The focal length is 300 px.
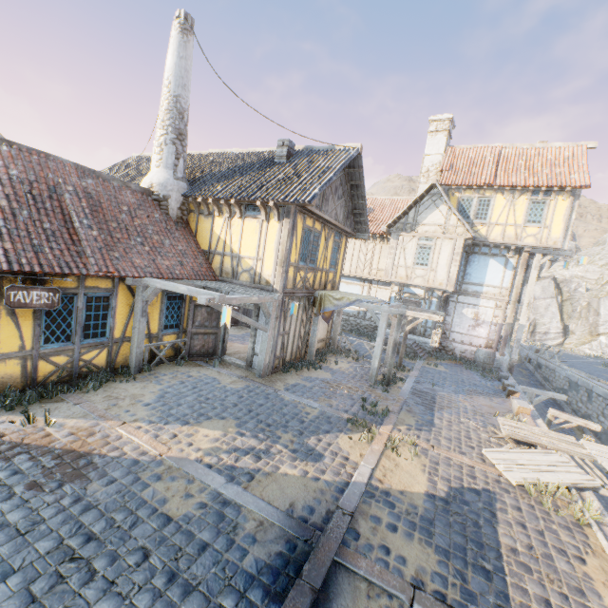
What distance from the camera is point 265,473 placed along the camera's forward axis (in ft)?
18.7

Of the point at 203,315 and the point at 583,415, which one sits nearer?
the point at 203,315

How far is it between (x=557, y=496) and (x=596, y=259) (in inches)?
2098

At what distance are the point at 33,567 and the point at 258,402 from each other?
17.7ft

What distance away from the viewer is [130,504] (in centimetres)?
455

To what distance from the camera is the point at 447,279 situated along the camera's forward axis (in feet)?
56.8

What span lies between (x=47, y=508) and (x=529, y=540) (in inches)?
296

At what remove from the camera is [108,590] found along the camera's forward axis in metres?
3.40

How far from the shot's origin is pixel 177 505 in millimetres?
4668

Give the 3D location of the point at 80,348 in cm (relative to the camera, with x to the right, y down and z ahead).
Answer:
(-580, 115, 788)

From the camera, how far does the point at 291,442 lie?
686cm

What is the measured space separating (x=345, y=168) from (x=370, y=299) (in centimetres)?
553

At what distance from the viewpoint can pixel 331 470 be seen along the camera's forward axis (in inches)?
240

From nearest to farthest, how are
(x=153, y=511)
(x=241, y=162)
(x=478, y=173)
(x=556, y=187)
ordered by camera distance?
(x=153, y=511)
(x=241, y=162)
(x=556, y=187)
(x=478, y=173)

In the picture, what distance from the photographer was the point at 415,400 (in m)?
10.6

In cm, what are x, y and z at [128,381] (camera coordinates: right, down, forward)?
(-488, 216, 847)

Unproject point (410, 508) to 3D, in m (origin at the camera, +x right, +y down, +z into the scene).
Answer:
(1.90, 3.63, 5.39)

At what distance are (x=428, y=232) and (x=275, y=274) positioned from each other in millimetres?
11885

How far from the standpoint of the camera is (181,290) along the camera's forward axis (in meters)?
8.02

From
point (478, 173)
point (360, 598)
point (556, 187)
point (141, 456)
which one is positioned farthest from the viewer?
point (478, 173)

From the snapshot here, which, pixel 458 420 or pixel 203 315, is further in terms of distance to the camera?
pixel 203 315

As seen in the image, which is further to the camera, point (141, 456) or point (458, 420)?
point (458, 420)

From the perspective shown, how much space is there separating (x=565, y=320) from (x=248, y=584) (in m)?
54.7
